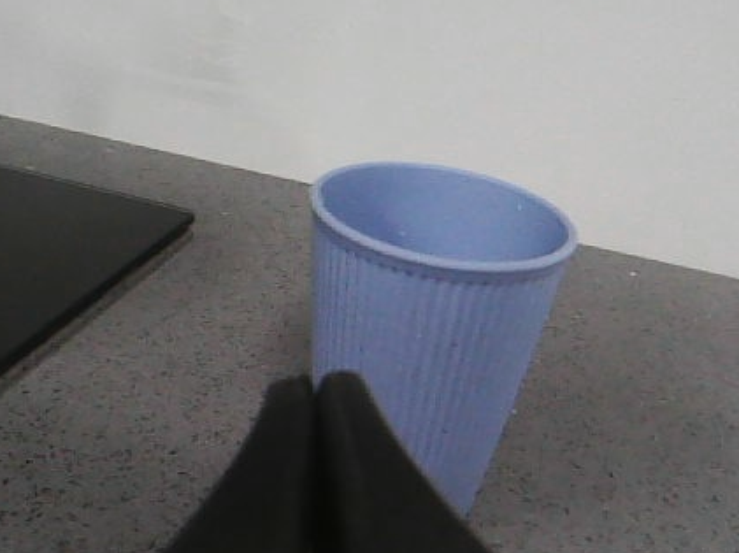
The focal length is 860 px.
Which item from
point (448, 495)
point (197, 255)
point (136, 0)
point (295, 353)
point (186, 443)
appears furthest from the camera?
point (136, 0)

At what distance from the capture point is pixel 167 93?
22.47 inches

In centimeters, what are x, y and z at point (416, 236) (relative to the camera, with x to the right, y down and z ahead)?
(1.7, -1.4, 30.6)

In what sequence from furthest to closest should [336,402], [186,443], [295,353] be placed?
[295,353]
[186,443]
[336,402]

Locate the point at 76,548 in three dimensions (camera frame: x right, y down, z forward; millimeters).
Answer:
(-89, 82, 266)

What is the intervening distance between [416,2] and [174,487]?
335mm

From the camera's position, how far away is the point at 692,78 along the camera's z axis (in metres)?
0.49

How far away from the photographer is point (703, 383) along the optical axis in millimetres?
414

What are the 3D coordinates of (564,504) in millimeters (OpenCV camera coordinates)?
(69, 81, 319)

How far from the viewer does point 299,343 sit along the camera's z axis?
39.1 cm

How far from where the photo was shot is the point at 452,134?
0.54 meters

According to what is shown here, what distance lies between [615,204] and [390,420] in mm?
317

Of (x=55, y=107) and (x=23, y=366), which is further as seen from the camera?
(x=55, y=107)

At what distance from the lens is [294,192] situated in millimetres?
551

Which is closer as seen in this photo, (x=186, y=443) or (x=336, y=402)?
(x=336, y=402)

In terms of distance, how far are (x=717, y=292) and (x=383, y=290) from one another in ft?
1.06

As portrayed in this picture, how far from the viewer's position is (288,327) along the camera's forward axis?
40.3cm

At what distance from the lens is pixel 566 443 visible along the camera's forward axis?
0.35 metres

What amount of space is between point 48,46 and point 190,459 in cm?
38.4

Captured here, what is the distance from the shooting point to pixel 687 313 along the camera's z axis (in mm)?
473

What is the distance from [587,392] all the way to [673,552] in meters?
0.09

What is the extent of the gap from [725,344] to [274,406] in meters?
0.40

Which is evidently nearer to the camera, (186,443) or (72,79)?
(186,443)
